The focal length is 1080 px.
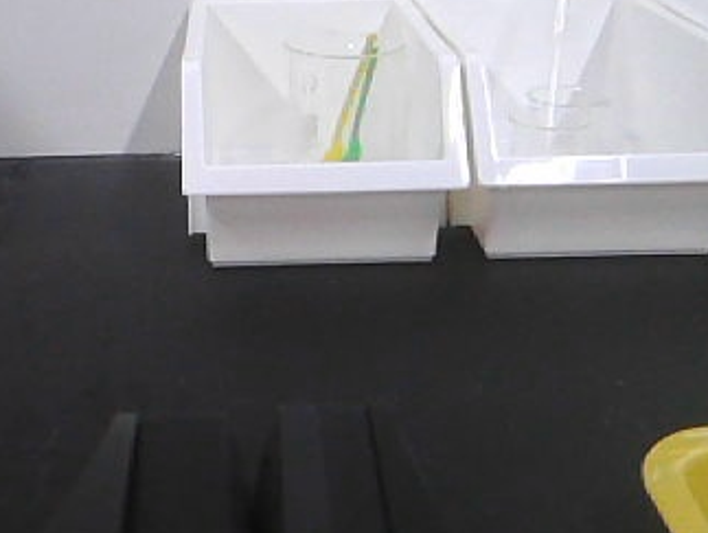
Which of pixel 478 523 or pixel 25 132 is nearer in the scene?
pixel 478 523

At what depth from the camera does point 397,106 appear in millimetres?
672

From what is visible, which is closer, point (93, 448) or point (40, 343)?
point (93, 448)

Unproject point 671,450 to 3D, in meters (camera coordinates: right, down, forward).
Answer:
(0.114, 0.066, 0.410)

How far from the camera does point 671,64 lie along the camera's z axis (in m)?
0.690

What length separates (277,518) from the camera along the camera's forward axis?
94mm

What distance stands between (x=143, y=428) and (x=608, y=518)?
0.339 meters

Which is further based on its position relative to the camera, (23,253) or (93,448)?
(23,253)

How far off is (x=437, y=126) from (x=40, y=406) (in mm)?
269

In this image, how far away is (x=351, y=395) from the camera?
49.6 centimetres

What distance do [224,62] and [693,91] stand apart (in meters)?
0.304

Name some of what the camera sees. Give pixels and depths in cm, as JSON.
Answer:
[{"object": "yellow-green stick", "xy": [351, 101], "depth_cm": 68.9}]

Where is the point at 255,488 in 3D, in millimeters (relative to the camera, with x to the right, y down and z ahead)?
(-9, 21, 101)

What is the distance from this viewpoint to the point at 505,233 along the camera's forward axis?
2.047 ft

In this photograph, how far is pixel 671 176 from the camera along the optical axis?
597mm

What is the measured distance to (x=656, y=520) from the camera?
420 mm

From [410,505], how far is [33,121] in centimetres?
73.3

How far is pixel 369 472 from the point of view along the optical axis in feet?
0.332
